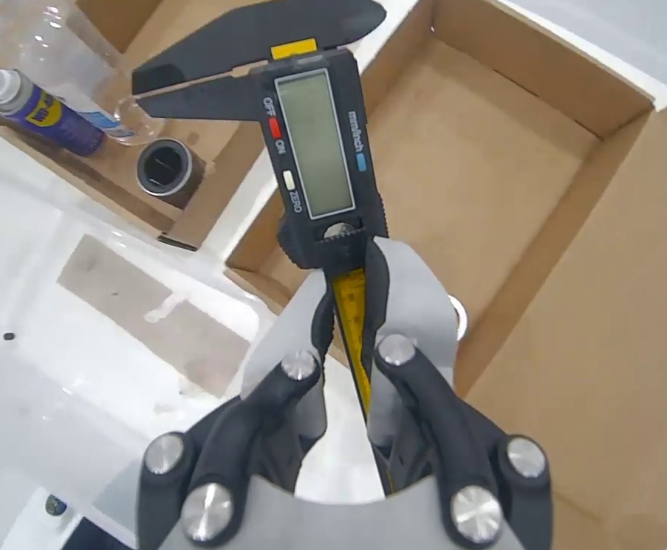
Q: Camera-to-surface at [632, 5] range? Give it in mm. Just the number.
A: 1180
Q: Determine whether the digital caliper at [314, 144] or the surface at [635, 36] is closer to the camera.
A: digital caliper at [314, 144]
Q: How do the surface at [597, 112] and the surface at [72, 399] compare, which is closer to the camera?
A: surface at [597, 112]
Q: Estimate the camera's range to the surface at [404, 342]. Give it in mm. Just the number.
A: 85
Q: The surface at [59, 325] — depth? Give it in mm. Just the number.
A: 367
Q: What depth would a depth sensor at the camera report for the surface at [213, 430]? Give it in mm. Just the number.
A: 73
